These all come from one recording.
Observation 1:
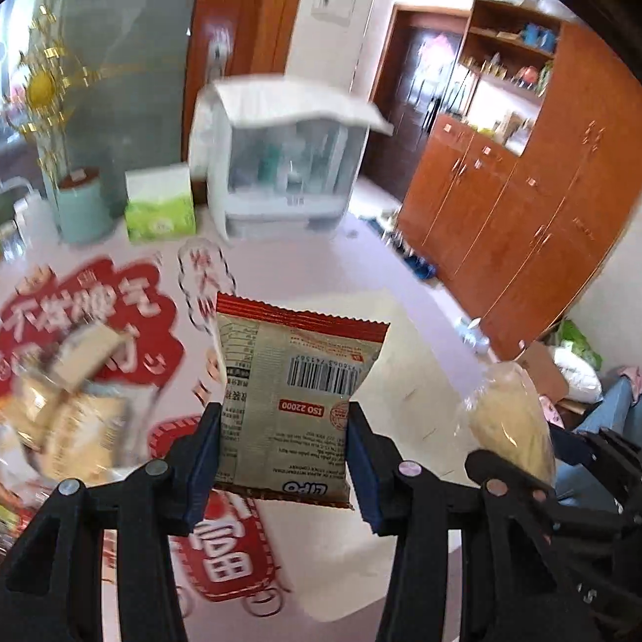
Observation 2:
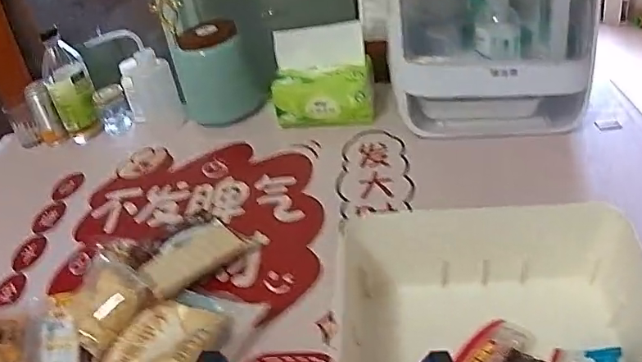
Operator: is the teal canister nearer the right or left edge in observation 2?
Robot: Left.
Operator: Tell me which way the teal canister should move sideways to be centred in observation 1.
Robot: Right.
